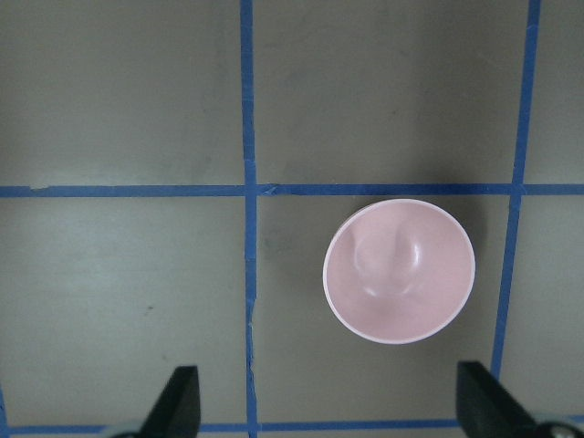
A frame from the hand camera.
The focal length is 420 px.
does the spot at pixel (46, 165) sit further than 260 millimetres away from the lens Yes.
The spot at pixel (354, 297) and the spot at pixel (78, 30): distance? No need to be exact. Say it as you would aloud. Three hundred seventeen millimetres.
Is it the spot at pixel (527, 307) or the spot at pixel (78, 30) that's farther from the camera? The spot at pixel (527, 307).
What is the depth value of the spot at pixel (166, 253)? No need to be exact. Say it as you would aloud. Three hundred seventy-six millimetres.
depth from camera for the spot at pixel (354, 297)
No need to be exact. Say it as you would aloud. Three hundred seventy-three millimetres.
How far off is the spot at pixel (114, 114) from whoever took this picture? No need to be exact. Say it as you would aloud. Three hundred fifty-one millimetres.
I'd like to know the distance between the spot at pixel (527, 307) and the spot at pixel (46, 165). No need to be exact. Say it as you would aloud. Four hundred fifty millimetres.
